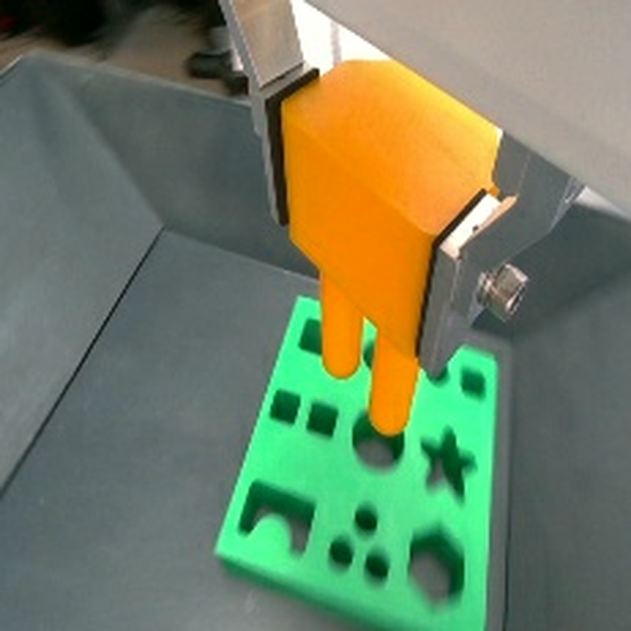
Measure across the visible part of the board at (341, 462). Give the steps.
Physical span ≈ 22.8 cm
Edges: (254, 434), (489, 512)
Span in pixels = √((489 − 254)² + (512 − 434)²) = 248 px
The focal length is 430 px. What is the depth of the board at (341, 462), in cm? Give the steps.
Depth = focal length × physical span ÷ span in pixels = 430 × 22.8 ÷ 248 = 39.5 cm
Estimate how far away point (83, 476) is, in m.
0.44
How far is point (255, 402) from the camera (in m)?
0.49
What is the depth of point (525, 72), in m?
0.07
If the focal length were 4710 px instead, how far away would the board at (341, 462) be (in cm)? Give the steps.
Depth = focal length × physical span ÷ span in pixels = 4710 × 22.8 ÷ 248 = 433.0 cm
